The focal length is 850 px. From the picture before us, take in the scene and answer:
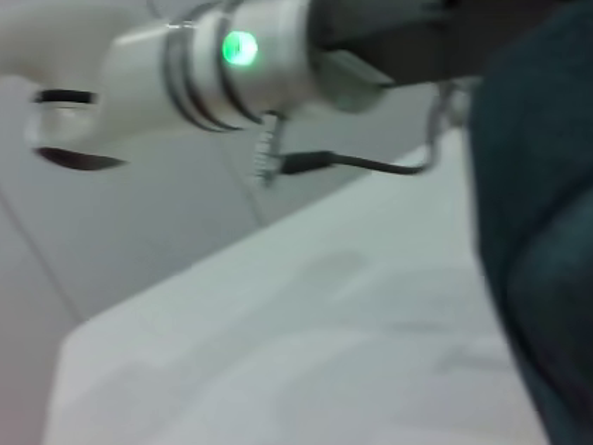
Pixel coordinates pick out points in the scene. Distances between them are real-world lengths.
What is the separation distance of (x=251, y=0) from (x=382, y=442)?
18.8cm

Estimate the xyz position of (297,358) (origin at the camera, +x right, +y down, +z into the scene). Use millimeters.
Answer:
(1, 72, 453)

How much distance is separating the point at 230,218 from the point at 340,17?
134.4cm

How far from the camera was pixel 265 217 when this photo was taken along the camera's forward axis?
5.352ft

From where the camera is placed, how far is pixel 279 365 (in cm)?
45.5

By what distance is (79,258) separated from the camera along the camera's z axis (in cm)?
159.7

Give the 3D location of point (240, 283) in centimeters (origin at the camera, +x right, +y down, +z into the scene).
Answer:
(-3.9, 4.2, 58.4)

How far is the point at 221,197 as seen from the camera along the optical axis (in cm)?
162.1

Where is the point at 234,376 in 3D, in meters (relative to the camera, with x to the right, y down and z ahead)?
(-0.034, 0.084, 0.465)

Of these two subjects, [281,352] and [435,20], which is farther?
[281,352]

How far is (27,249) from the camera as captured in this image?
157.2 centimetres

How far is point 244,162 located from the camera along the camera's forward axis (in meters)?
1.605

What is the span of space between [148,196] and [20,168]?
23.1 centimetres

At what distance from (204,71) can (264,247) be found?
302 millimetres

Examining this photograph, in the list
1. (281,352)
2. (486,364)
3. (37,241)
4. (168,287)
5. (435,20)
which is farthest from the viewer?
(37,241)

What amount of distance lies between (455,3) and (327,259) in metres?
0.307

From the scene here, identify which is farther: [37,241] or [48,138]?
[37,241]

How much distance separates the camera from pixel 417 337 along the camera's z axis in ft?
1.375

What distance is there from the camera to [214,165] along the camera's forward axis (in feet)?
5.240

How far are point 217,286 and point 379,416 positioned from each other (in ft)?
0.808

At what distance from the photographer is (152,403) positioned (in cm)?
48.0

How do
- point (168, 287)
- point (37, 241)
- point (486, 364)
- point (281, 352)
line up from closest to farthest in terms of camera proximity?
point (486, 364)
point (281, 352)
point (168, 287)
point (37, 241)

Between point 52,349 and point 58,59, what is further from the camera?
point 52,349
